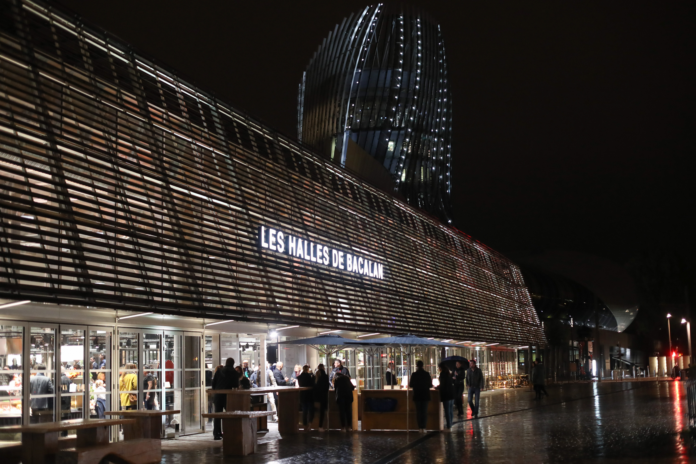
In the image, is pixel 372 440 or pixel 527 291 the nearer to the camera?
pixel 372 440

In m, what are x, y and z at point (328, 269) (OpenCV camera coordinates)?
(-0.55, 1.07, 20.92)

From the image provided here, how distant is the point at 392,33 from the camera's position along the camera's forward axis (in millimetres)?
72125

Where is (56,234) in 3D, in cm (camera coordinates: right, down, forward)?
(-445, 4, 1129)

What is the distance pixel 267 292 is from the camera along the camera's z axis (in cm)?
1738

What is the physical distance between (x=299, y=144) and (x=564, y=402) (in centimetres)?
1578

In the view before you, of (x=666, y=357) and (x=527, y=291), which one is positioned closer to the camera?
(x=527, y=291)

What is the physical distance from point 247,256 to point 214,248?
4.46 feet

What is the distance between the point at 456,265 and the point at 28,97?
25010 mm

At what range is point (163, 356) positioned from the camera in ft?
50.9

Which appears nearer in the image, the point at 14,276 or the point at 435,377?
the point at 14,276

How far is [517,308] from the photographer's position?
4444 centimetres

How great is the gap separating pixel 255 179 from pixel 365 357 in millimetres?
10129

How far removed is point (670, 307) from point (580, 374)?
18824mm

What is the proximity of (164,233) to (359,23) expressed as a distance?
61.7 meters

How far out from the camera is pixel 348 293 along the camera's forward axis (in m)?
21.6

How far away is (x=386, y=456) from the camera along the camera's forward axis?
1309 centimetres

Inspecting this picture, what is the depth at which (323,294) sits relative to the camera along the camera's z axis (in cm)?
2008

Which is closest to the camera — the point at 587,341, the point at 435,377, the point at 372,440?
the point at 372,440

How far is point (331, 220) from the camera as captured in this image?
21906mm

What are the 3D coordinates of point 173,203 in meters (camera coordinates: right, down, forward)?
(-3.42, -0.57, 14.47)

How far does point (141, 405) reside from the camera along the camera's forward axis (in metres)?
14.8

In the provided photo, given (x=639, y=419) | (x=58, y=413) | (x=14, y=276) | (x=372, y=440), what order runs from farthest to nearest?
1. (x=639, y=419)
2. (x=372, y=440)
3. (x=58, y=413)
4. (x=14, y=276)
